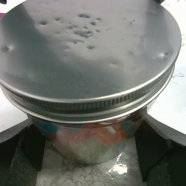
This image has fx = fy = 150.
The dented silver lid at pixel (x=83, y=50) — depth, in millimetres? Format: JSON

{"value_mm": 55}

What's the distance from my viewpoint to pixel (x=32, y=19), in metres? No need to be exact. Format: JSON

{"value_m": 0.07}

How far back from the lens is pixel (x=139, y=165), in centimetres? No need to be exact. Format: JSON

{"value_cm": 12}

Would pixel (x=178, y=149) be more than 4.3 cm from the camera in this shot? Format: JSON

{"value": true}

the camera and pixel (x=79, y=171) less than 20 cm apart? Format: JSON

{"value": true}

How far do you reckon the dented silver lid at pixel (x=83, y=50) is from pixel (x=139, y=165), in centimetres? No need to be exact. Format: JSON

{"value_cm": 11}

